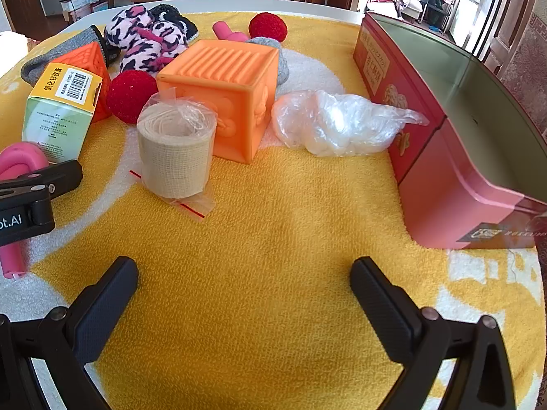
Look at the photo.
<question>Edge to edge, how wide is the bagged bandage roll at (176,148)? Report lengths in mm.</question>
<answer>Looks like 35 millimetres.</answer>
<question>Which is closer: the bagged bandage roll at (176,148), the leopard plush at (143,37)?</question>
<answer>Going with the bagged bandage roll.</answer>
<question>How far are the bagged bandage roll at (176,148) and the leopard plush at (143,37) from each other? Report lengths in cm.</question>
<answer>Approximately 16.8 centimetres.</answer>
